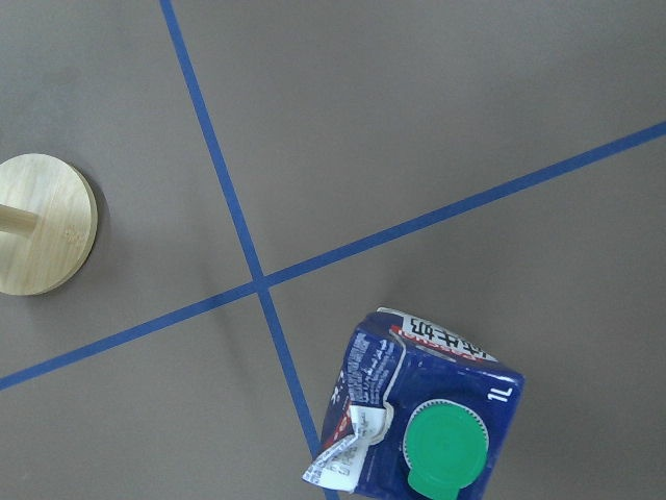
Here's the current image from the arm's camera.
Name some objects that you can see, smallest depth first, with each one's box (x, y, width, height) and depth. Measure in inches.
- blue milk carton: [303, 308, 220, 192]; 7.8 in
- wooden paper towel holder: [0, 154, 98, 142]; 16.8 in

